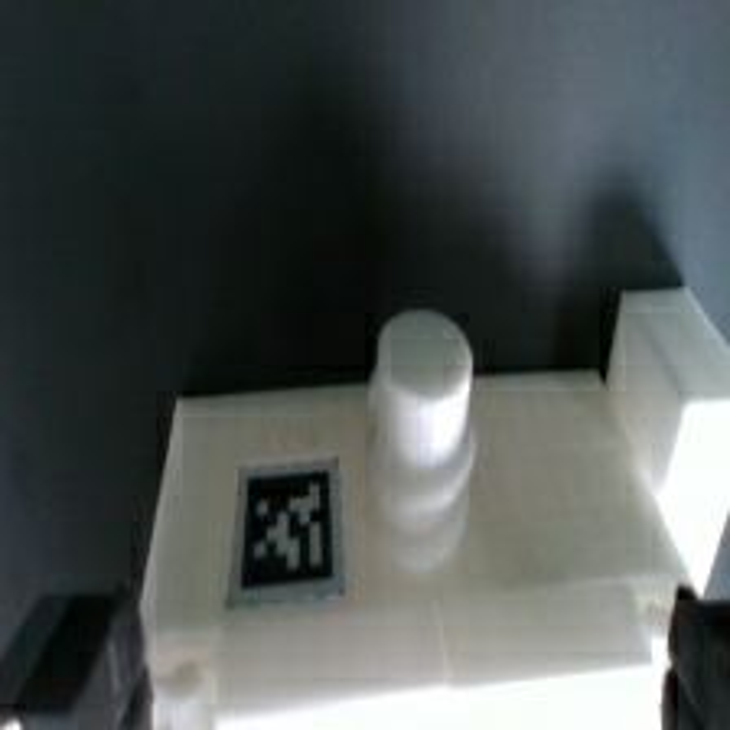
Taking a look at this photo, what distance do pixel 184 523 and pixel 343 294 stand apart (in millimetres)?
50

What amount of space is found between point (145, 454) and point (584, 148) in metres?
0.127

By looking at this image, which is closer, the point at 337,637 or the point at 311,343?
the point at 337,637

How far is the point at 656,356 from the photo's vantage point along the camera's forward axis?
0.132 metres

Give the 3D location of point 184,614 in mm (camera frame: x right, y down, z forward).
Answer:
(-38, 29, 106)

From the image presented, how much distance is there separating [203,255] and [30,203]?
0.127ft

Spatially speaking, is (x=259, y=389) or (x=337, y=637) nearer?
(x=337, y=637)

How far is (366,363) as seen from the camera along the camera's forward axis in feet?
0.472

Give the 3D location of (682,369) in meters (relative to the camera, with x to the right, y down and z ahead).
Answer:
(0.077, 0.001, 0.127)

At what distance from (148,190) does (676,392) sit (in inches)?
5.07

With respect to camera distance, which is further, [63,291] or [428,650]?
[63,291]

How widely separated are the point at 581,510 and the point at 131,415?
0.118m

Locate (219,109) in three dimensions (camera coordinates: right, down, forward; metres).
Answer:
(-0.034, -0.032, 0.117)

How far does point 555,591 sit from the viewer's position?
111mm

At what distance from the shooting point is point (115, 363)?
135 mm

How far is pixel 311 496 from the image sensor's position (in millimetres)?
123

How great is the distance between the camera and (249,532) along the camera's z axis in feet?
0.385

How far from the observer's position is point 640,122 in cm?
13.0

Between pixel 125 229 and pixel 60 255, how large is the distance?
0.64 inches

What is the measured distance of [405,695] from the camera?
0.324 ft

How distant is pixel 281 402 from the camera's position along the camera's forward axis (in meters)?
0.141
